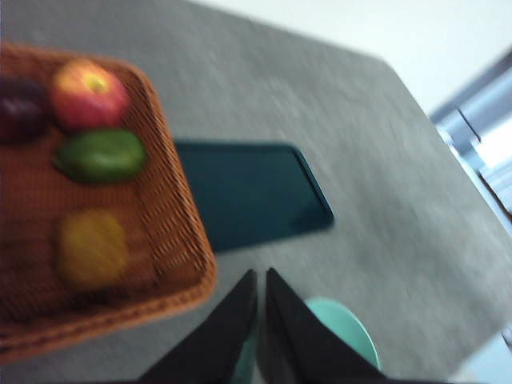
Query: Is the dark purple fruit at <26, 107> less than 23 centimeters away from the gripper tips or not? Reply YES or NO.
Result: NO
Query: How far would the fingers have to move in a straight line to touch the brown wicker basket at <171, 272> (cm)? Number only.
Result: 24.1
Query: I'd like to know the vertical offset, gripper frame, from my fingers' line to the red apple at <90, 98>. Report lengths in cm. Number only. Positive means down.
Result: -3.4
Query: Along the approach axis only, how far from the fingertips to the red apple at <90, 98> (cm)? Number only.
Result: 25.1
